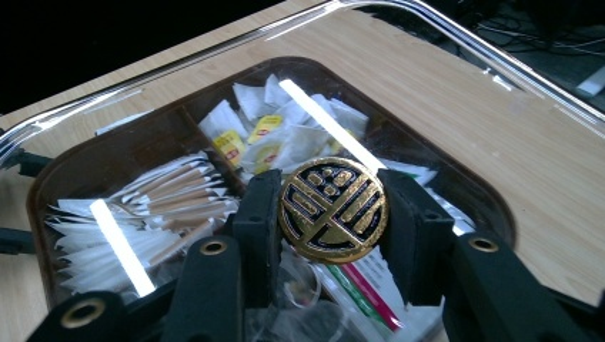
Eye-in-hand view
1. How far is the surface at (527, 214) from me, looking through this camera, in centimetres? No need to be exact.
26cm
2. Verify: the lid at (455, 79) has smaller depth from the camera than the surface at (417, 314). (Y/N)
N
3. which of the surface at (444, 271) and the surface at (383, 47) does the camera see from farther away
the surface at (383, 47)
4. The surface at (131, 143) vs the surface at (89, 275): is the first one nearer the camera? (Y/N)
N
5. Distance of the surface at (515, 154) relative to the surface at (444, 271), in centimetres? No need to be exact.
29cm
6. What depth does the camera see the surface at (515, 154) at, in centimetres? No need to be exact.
30cm
